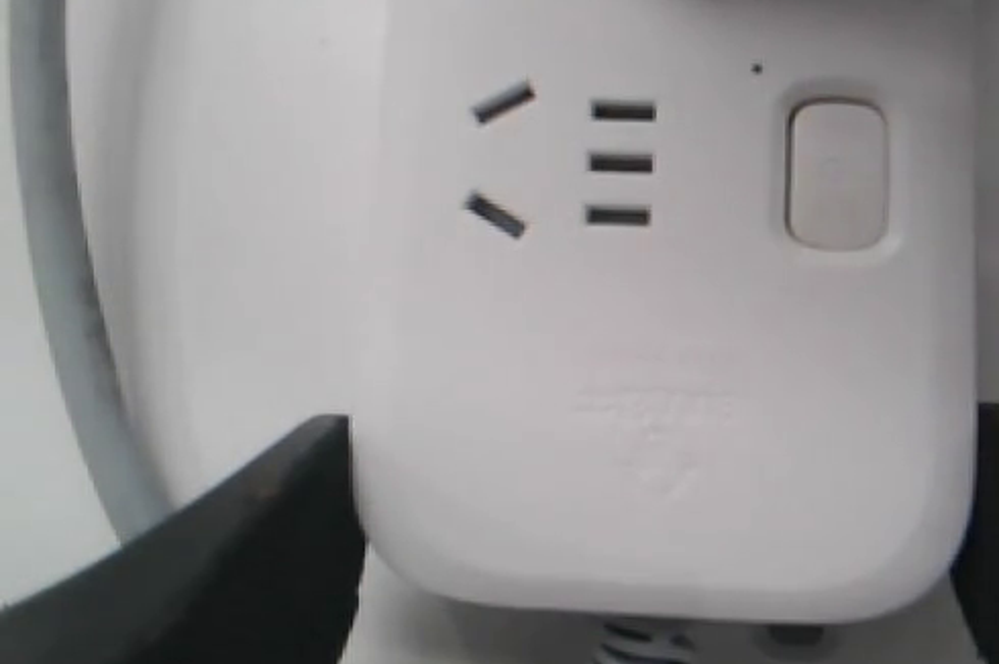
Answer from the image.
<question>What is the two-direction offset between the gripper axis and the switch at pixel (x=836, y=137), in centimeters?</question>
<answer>Right: 2.0 cm / up: 4.5 cm.</answer>
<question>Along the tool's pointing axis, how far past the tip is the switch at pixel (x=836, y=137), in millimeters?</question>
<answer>10 mm.</answer>
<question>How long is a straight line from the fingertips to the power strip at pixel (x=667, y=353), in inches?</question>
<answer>0.9 in.</answer>
